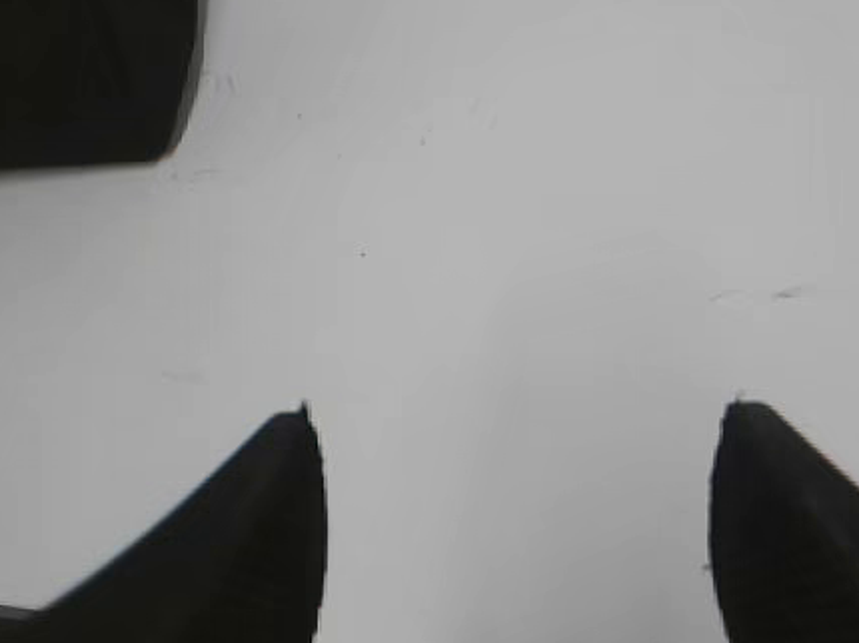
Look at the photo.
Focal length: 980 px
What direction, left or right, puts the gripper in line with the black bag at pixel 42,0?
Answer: left
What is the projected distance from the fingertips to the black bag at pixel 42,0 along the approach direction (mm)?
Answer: 276
